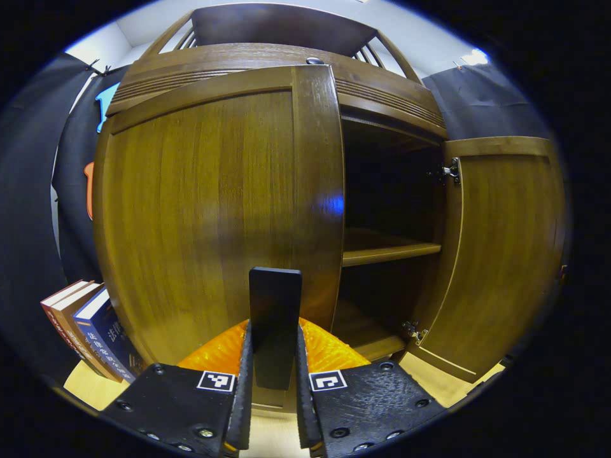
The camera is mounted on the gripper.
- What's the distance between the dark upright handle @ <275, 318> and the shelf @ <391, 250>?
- ~9.2 in
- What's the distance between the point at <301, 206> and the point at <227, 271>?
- ~3.3 in
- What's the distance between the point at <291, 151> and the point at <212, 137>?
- ~2.5 in
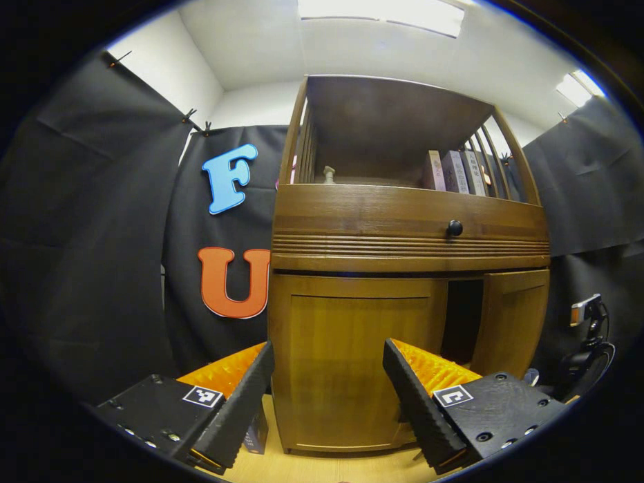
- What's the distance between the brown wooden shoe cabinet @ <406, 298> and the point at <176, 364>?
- ~36.1 in
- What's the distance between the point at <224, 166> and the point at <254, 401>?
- ~37.0 in
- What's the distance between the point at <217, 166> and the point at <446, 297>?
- ~37.2 in
